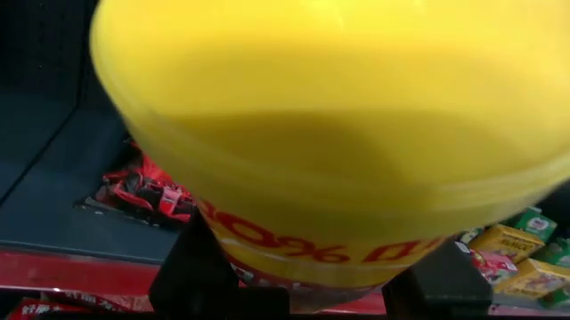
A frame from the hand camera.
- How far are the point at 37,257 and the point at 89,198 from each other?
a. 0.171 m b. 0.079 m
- b.
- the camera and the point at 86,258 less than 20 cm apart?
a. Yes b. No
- b.
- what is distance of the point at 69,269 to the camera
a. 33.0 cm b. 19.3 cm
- a.
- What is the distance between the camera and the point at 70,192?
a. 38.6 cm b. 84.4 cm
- a.
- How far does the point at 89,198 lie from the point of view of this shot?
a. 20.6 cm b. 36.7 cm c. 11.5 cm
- b.
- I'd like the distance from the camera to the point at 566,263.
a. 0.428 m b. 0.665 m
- b.
